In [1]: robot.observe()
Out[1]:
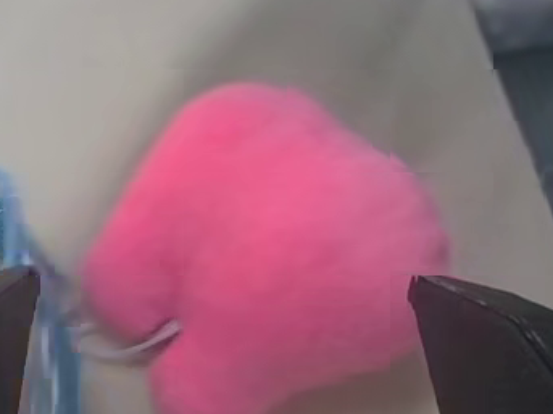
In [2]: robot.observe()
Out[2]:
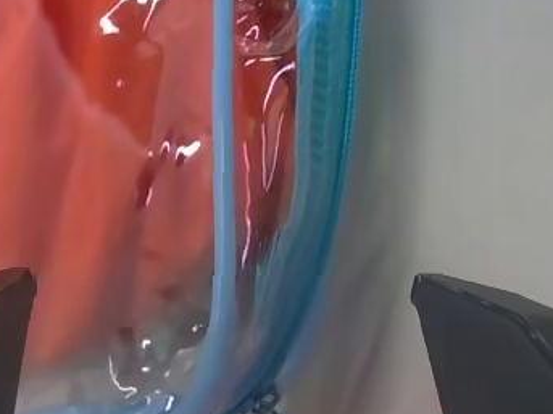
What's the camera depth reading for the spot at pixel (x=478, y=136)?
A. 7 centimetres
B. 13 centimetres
B
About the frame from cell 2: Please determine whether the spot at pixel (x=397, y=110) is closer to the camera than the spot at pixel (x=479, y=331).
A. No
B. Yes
A
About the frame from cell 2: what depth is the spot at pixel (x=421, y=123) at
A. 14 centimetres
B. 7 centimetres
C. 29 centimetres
A
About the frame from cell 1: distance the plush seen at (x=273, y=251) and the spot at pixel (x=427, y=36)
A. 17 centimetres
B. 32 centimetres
A
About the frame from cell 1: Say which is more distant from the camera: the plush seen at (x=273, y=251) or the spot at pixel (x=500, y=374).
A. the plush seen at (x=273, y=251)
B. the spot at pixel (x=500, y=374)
A
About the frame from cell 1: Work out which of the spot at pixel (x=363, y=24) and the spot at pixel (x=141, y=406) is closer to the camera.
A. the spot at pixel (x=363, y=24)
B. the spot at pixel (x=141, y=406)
B
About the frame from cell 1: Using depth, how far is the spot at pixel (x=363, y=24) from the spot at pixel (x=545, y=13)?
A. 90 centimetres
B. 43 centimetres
A
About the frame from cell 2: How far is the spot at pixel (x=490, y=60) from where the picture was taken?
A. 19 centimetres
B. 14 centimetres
B
